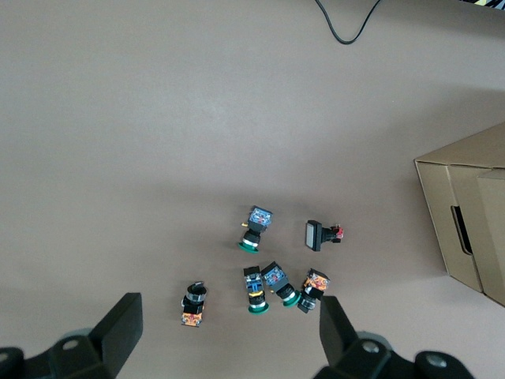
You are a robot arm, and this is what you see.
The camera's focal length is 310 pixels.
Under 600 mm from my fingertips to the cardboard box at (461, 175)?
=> Yes.
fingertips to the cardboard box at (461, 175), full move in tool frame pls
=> Right: 319 mm, then up: 49 mm, then forward: 286 mm.
